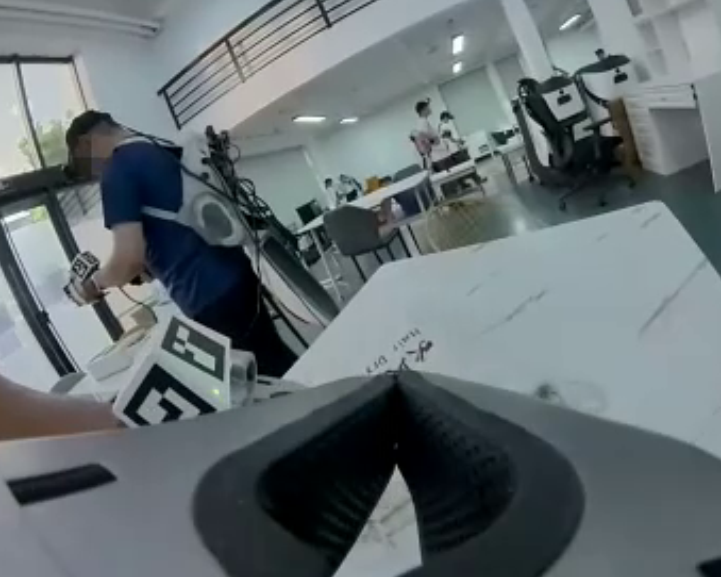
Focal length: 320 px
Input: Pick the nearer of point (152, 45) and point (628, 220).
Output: point (628, 220)
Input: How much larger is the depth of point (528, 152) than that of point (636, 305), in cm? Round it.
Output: 276
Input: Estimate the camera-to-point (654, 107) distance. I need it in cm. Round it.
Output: 156
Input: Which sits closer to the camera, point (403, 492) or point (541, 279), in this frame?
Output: point (403, 492)
